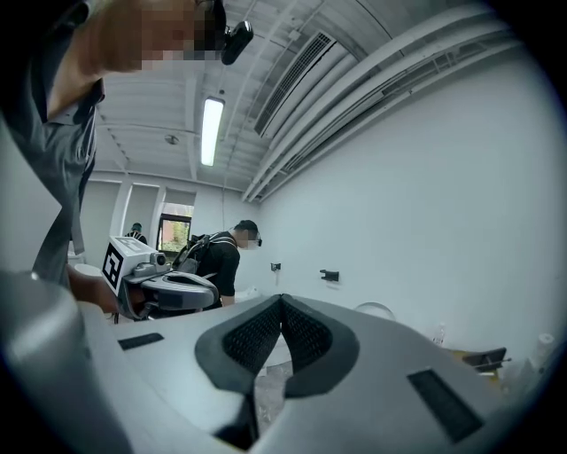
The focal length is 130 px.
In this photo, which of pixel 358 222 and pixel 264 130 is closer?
pixel 358 222

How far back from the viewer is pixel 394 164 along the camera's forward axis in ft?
2.58

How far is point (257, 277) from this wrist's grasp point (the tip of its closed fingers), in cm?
293.5

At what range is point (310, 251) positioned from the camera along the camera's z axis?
1.52 metres

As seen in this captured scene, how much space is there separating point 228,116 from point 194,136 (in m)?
0.53

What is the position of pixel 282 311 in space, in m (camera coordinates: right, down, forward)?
(0.000, 0.067, 0.098)

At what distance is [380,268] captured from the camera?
835mm

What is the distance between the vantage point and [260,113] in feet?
3.80

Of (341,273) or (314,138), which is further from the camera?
(314,138)

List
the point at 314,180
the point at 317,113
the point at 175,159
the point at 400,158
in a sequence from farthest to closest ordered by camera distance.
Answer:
the point at 175,159 → the point at 314,180 → the point at 317,113 → the point at 400,158

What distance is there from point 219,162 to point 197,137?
667 mm

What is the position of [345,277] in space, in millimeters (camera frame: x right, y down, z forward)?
(559, 432, 1091)

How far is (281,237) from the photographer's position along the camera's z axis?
213.4 centimetres

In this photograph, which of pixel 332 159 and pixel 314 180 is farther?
pixel 314 180

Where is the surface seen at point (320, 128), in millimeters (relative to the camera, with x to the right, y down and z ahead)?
(379, -1008, 1127)

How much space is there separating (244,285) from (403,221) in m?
2.84

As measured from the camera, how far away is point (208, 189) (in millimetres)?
2630

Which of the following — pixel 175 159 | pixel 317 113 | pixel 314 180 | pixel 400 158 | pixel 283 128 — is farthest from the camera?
pixel 175 159

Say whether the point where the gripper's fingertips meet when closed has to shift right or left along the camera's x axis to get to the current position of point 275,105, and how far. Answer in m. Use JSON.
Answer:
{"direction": "left", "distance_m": 0.064}

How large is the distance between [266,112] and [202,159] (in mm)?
1116

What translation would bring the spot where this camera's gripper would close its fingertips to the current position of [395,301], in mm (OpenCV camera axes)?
(785, 445, 581)

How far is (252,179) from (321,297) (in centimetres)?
238.8

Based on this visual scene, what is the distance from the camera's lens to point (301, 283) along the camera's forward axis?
1.58 m

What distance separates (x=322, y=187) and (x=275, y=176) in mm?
1295

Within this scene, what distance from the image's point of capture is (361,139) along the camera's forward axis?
3.429 feet

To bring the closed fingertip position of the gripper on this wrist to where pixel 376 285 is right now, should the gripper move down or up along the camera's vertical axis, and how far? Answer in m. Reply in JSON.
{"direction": "down", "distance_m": 0.378}

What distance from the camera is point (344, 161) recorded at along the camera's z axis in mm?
1218
